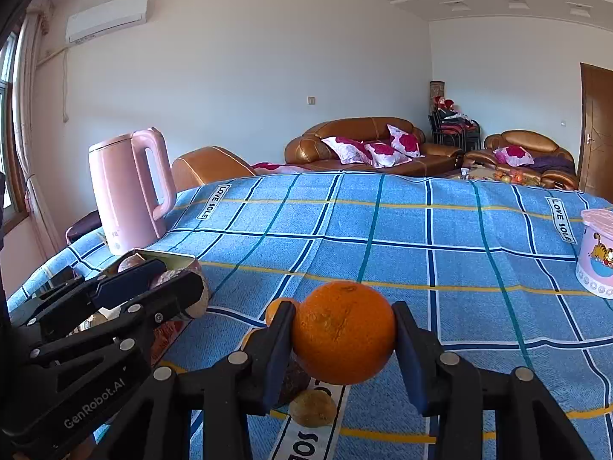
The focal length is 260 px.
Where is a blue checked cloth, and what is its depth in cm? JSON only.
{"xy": [476, 256], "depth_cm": 29.1}
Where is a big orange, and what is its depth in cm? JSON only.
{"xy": [343, 326], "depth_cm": 9.4}
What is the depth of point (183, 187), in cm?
120.4
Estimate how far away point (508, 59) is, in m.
2.62
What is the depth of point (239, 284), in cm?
27.6
